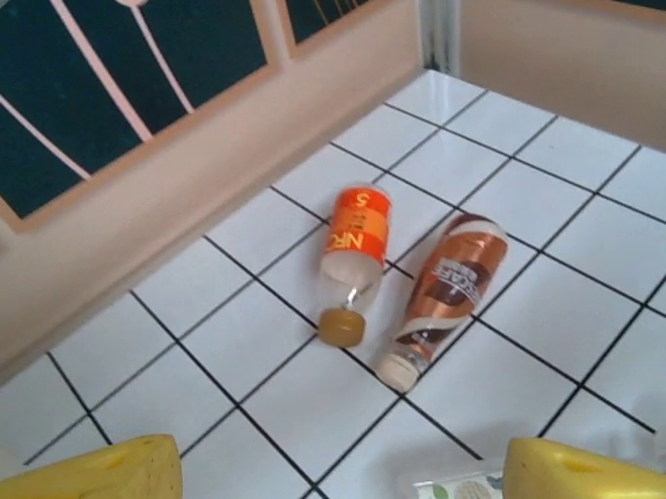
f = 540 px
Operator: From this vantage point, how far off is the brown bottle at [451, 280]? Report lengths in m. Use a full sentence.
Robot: Judging by eye, the brown bottle at [451, 280] is 0.44 m from the camera.
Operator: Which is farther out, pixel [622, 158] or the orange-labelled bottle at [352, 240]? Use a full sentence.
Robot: Of pixel [622, 158] and the orange-labelled bottle at [352, 240], the one sitting further away is pixel [622, 158].
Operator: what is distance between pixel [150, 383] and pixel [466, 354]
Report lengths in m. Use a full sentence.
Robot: The real-world distance between pixel [150, 383] and pixel [466, 354] is approximately 0.29 m.
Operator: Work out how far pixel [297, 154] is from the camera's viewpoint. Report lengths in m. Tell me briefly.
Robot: From the lens, pixel [297, 154] is about 0.68 m away.
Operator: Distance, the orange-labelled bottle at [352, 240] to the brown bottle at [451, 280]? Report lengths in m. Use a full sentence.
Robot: The estimated distance from the brown bottle at [451, 280] to the orange-labelled bottle at [352, 240] is 0.10 m.
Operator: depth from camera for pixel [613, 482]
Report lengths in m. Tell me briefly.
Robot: The distance from the camera to pixel [613, 482] is 0.07 m.
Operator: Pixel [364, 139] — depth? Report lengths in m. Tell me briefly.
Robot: The range from the camera to pixel [364, 139] is 0.67 m.
